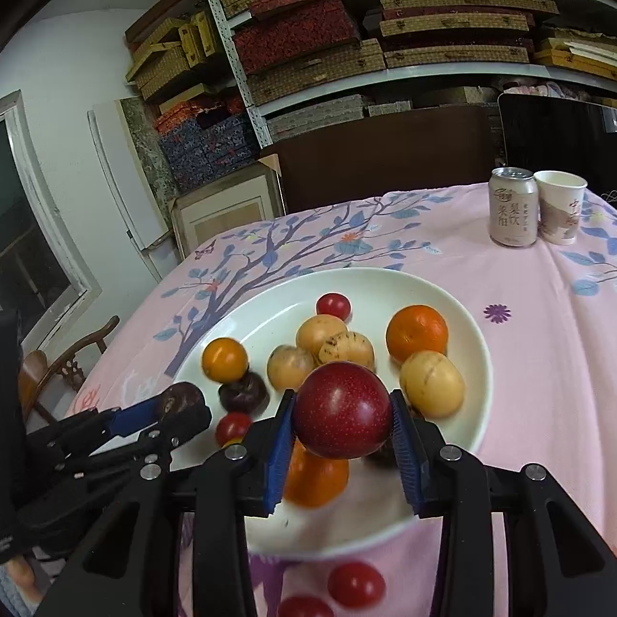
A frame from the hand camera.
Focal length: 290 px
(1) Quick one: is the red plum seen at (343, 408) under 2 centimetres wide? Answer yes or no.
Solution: No.
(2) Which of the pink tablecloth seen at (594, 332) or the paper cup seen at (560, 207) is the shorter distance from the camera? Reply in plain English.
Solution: For the pink tablecloth seen at (594, 332) versus the paper cup seen at (560, 207), closer to the camera is the pink tablecloth.
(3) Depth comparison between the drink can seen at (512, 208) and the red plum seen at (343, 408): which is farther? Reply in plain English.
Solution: Comparing the drink can seen at (512, 208) with the red plum seen at (343, 408), the object at greater depth is the drink can.
